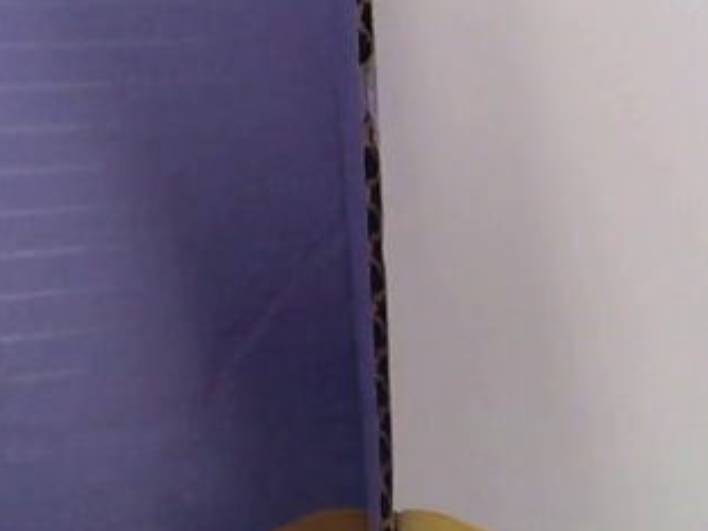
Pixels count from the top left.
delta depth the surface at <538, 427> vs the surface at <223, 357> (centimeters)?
I'd say 4.3 centimeters.
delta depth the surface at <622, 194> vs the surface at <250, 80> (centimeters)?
I'd say 5.4 centimeters.
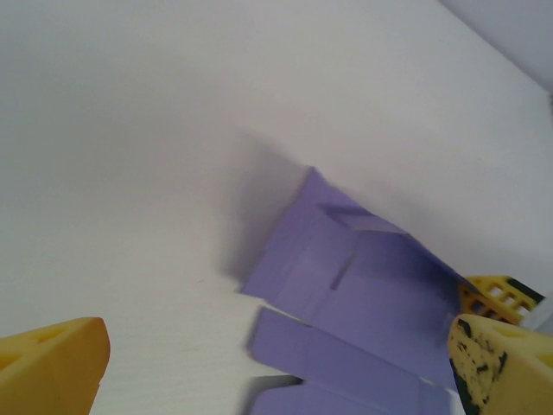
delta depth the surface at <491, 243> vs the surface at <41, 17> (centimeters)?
I'd say 24.5 centimeters.
